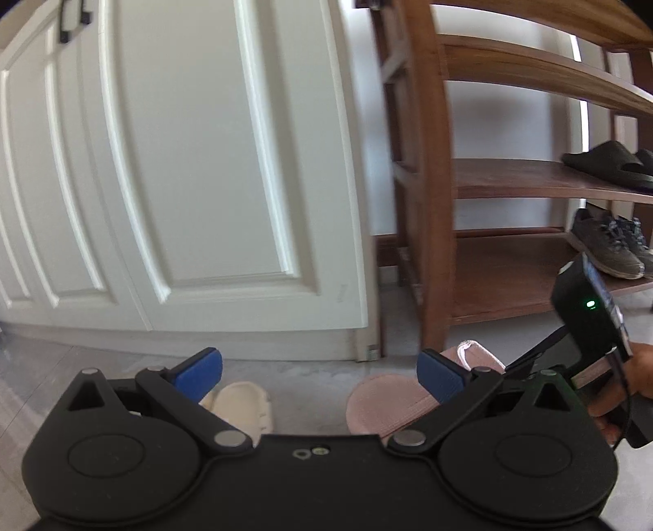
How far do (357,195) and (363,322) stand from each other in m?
0.177

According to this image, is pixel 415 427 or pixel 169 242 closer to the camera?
pixel 415 427

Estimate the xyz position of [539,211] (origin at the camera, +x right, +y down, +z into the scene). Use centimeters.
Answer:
(60.0, -18.5, 67.2)

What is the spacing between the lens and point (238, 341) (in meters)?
0.487

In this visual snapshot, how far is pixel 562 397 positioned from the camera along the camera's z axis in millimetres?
66

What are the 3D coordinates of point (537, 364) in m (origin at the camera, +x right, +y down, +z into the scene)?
(0.157, 0.063, 0.175)

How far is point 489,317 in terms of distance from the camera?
398 millimetres

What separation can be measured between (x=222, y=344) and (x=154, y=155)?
1.070 feet

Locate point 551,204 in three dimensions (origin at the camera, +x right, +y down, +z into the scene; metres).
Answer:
(0.641, -0.208, 0.655)

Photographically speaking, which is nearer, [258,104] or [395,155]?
[258,104]

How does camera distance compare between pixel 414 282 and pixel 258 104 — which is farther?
pixel 414 282

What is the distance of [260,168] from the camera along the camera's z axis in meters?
0.336

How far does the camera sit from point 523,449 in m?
0.048

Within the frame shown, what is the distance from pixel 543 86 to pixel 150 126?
0.692 meters

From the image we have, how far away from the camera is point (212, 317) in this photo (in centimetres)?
44.5

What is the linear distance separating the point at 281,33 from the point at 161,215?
0.284m

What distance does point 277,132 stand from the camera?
31.7cm

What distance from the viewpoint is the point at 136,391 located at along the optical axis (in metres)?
0.077

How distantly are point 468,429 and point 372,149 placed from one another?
2.291ft

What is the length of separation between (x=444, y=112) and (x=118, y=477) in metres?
0.362

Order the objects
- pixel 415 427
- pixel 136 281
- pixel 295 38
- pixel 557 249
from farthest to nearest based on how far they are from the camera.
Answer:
pixel 557 249 → pixel 136 281 → pixel 295 38 → pixel 415 427

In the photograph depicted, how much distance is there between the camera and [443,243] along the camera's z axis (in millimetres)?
348

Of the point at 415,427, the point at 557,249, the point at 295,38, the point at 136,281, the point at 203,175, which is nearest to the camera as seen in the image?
the point at 415,427
